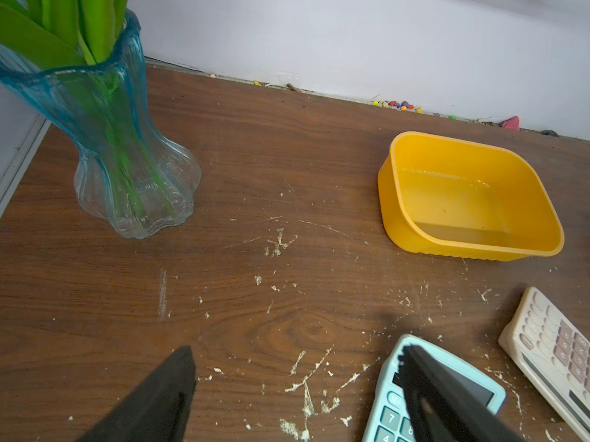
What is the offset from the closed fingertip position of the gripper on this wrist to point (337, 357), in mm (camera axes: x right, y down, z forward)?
(48, 95, 187)

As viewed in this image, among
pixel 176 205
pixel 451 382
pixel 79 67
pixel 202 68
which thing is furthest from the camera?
pixel 202 68

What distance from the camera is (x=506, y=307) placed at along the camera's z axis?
0.350 metres

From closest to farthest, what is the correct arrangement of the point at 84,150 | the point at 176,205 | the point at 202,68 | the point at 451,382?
the point at 451,382 → the point at 84,150 → the point at 176,205 → the point at 202,68

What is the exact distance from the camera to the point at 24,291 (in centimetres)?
24.8

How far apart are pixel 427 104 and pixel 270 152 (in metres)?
0.358

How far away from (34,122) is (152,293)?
11.05 inches

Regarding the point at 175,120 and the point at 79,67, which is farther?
the point at 175,120

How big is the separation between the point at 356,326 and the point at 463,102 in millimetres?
486

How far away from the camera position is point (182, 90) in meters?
0.388

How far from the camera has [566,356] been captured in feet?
1.026

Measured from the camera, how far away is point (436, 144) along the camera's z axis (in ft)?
1.240

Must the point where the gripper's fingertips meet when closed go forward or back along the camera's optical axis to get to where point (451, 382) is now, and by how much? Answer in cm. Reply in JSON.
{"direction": "back", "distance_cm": 2.5}

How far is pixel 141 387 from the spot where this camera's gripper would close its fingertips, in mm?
50

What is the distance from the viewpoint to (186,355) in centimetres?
9.3

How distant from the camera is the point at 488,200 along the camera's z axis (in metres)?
0.420

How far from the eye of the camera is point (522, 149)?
0.506 metres

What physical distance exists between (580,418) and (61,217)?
24.47 inches

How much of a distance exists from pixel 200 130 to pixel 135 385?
0.301 meters

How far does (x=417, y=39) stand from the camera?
15.95 inches

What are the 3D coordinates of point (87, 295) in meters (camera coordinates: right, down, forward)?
(-0.215, 0.073, 0.257)

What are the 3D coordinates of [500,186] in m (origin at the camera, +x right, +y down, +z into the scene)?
(0.342, -0.053, 0.414)

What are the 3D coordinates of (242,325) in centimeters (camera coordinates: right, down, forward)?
(-5.9, 10.9, 27.6)

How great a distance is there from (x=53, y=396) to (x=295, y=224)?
285 millimetres

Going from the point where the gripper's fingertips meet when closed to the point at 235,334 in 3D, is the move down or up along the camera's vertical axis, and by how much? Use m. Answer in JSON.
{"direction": "down", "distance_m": 0.066}

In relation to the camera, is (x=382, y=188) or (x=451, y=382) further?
(x=382, y=188)
